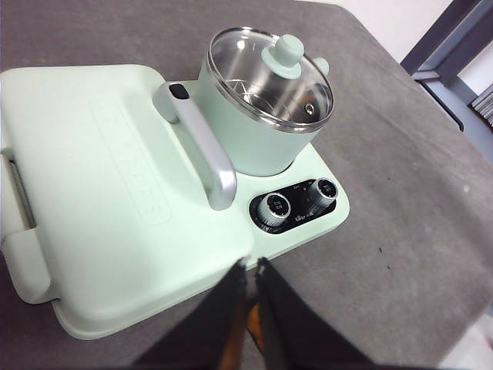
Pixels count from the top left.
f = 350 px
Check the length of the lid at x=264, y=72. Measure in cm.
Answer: About 15.4 centimeters.
